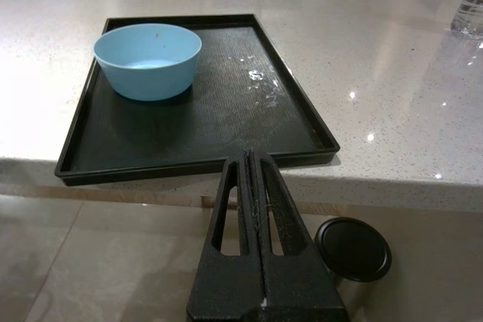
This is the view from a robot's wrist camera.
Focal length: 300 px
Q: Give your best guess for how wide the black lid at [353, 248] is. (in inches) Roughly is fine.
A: Probably around 8 in.
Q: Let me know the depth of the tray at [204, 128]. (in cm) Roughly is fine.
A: Looks like 31 cm.
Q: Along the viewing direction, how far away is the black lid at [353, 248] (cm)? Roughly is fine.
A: The black lid at [353, 248] sits about 84 cm away.
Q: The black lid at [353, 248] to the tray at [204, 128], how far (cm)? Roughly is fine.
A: About 70 cm, straight-line.
